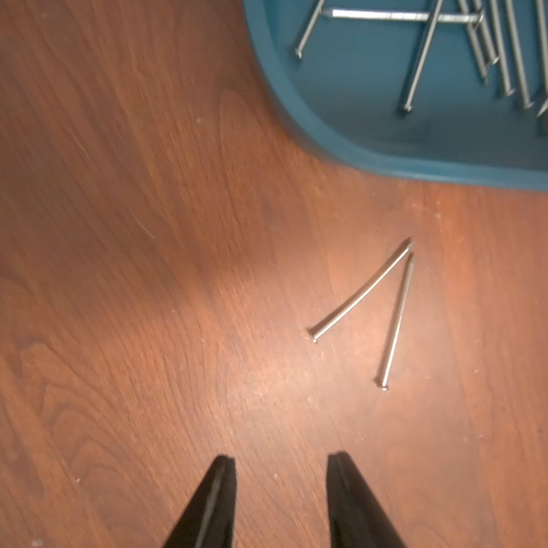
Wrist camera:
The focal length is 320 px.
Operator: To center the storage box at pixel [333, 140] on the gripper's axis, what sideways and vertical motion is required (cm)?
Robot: right: 1.4 centimetres, then up: 7.9 centimetres
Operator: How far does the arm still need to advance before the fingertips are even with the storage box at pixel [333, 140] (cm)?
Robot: 3.9 centimetres
